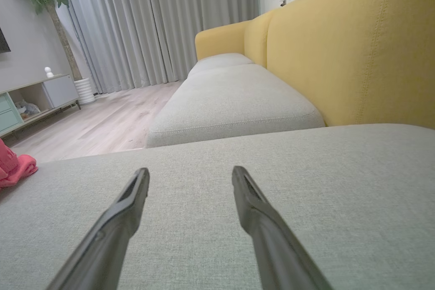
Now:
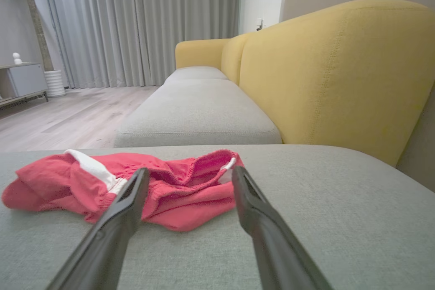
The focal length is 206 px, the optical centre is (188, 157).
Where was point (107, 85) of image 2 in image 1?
[132, 86]
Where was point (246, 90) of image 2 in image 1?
[276, 72]
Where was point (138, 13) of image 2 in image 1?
[154, 10]
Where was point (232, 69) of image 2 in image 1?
[258, 52]
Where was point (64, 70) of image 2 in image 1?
[91, 78]
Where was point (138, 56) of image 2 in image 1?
[159, 53]
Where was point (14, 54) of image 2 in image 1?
[46, 68]
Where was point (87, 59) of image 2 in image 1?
[111, 63]
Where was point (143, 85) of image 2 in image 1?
[166, 82]
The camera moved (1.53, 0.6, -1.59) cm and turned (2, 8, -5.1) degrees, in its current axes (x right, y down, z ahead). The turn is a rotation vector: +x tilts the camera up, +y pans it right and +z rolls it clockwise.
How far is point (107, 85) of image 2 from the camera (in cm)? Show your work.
In image 1: (132, 86)
Lens distortion: small
With the camera's turn undone = (132, 86) rotated by (-2, -8, 5.1) degrees = (107, 85)
Disparity in x = 107 − 107 = 0 px, too small to triangulate
Estimated depth ≈ 365.7 cm
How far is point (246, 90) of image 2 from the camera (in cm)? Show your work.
In image 1: (276, 72)
Lens distortion: small
With the camera's turn undone = (276, 72) rotated by (-2, -8, 5.1) degrees = (249, 91)
Disparity in x = 249 − 246 = 3 px, too small to triangulate
Estimated depth ≈ 125.2 cm
